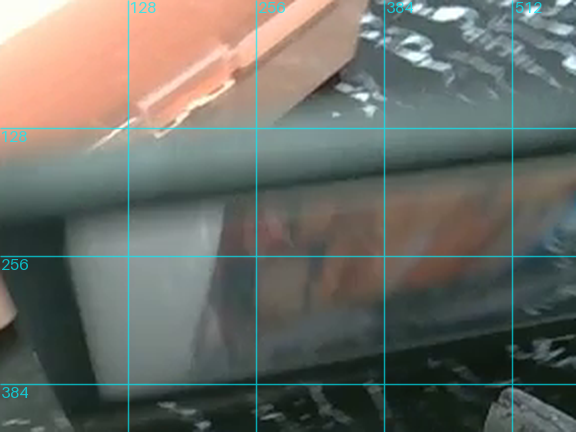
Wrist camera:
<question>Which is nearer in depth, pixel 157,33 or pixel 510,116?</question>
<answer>pixel 510,116</answer>
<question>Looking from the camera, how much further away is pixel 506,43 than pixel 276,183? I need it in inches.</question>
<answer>about 21 in</answer>
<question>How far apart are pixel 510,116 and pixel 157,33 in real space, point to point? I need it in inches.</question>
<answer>about 12 in</answer>
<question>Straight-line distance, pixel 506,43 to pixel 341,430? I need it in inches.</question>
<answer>about 15 in</answer>
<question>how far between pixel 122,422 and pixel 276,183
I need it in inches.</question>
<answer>about 13 in</answer>
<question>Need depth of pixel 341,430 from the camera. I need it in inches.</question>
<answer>about 21 in</answer>
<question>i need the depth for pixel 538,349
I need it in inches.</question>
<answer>about 22 in</answer>
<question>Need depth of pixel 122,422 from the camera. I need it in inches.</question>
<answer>about 20 in</answer>
